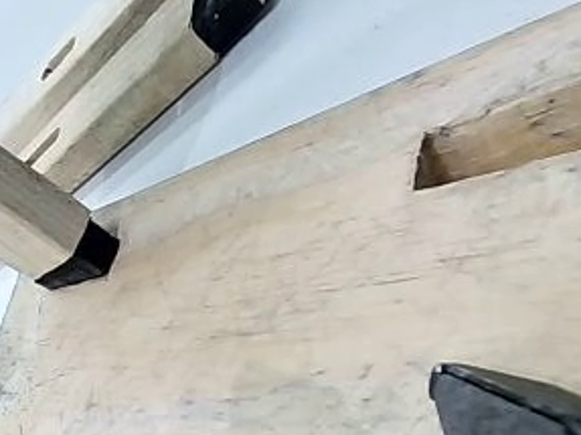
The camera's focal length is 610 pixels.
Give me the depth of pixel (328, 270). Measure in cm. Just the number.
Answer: 14.2
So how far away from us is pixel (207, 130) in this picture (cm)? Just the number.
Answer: 24.5
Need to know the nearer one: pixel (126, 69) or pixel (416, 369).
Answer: pixel (416, 369)
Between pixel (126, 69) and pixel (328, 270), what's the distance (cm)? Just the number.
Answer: 18.0
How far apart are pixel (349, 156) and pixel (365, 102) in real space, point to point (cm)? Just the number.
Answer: 1.6
